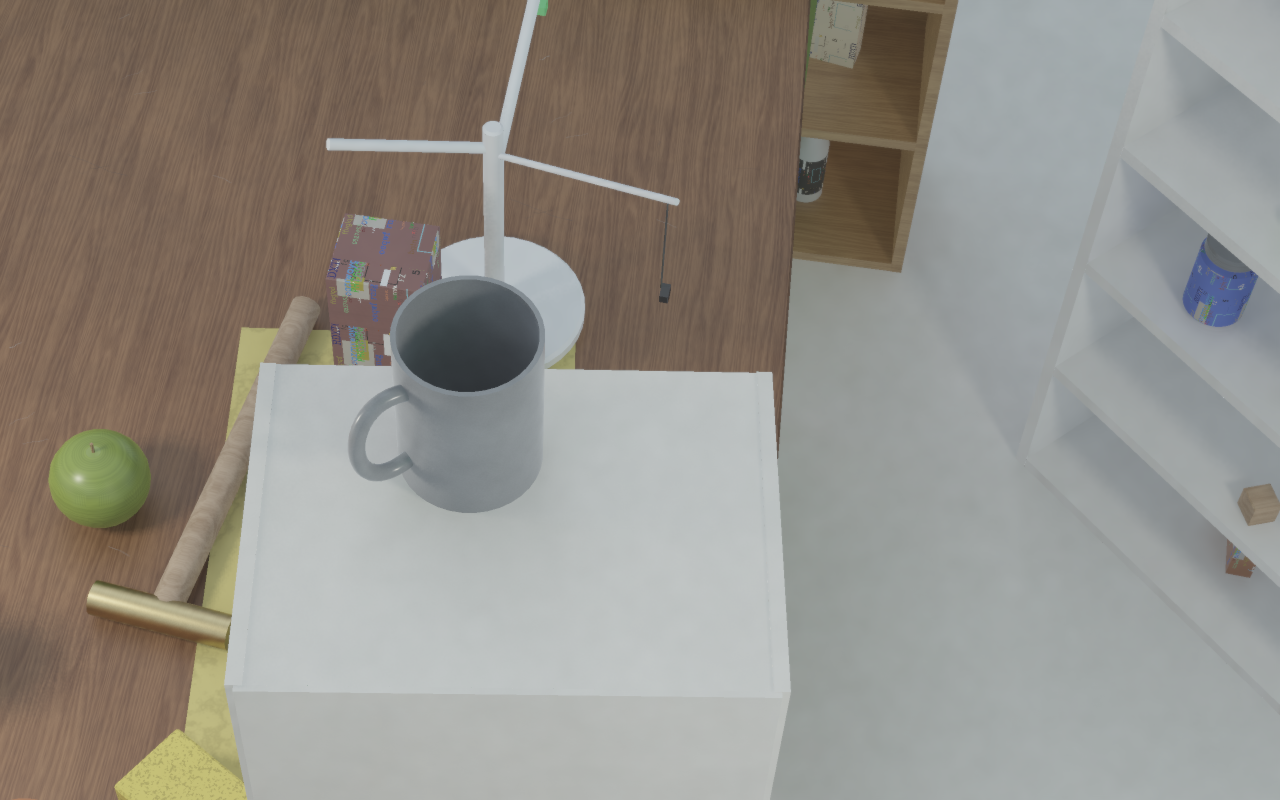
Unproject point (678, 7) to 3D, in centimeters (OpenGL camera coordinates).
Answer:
(3.6, 37.0, -215.2)

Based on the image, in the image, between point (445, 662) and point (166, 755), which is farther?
point (166, 755)

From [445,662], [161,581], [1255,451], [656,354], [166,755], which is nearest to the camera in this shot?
[445,662]

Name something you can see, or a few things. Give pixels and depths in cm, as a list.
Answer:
- mug [455, 428]: 124.1 cm

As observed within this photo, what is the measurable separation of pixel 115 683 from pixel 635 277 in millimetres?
561

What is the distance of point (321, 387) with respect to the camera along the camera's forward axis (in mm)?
1356

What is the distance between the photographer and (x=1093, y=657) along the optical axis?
263.9cm

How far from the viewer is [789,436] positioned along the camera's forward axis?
281.1cm

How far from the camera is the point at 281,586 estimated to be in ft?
4.171

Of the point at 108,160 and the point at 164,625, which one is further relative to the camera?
the point at 108,160

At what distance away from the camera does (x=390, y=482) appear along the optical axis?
51.84 inches

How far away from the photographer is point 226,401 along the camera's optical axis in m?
1.851

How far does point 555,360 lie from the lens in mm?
1882

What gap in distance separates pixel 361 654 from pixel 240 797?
15.61 inches

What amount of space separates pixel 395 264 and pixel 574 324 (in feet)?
0.837

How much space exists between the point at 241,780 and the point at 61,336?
1.465 ft

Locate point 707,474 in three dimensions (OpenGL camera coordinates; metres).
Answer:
(0.039, -0.043, -1.330)

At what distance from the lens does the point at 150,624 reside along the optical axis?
1.702 meters
